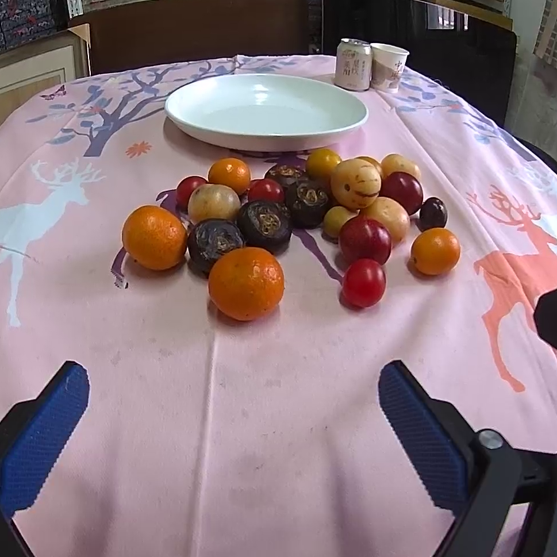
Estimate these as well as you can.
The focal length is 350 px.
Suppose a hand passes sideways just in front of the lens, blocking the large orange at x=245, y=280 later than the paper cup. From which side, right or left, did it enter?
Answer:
Right.
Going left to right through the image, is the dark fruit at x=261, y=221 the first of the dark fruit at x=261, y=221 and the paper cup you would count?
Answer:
Yes.
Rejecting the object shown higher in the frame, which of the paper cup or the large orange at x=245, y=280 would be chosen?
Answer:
The large orange.
